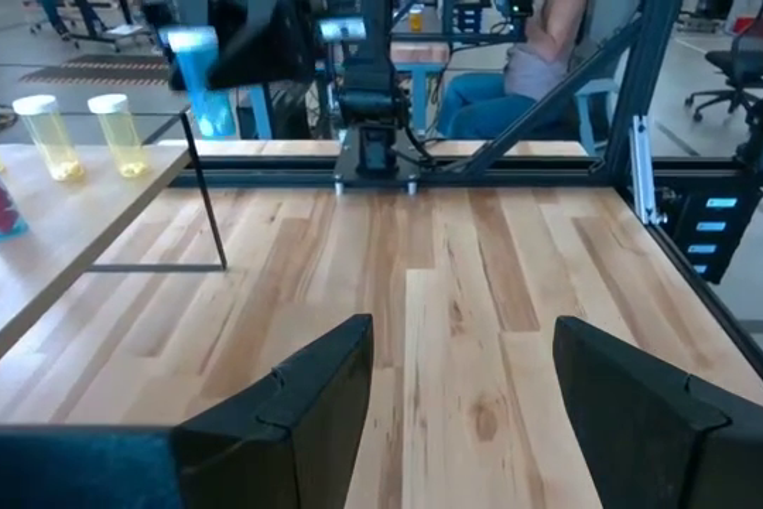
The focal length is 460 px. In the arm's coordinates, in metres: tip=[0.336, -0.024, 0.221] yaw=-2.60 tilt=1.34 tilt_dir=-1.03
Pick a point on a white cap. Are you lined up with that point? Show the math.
White cap: at (37, 105)
Spot straight below the gripper: below the image
Error right in the image: about -0.308 m
Error up in the image: about 0.267 m
Image right, in the arm's axes = (cos(yaw), sin(yaw)) = (cos(-2.60), sin(-2.60)) = (-0.857, -0.516)
Image up, in the arm's axes = (-sin(yaw), cos(yaw)) = (0.516, -0.857)
Move = error right * image right + error up * image up = -0.308 * (-0.857, -0.516) + 0.267 * (0.516, -0.857) = (0.402, -0.070) m
Target = tip + move = (0.336, -0.024) + (0.402, -0.070) = (0.738, -0.094) m
Length of the move = sqrt(0.402^2 + (-0.070)^2) = 0.408 m
Lined up (within 0.02 m)? 0.408 >= 0.02, so no
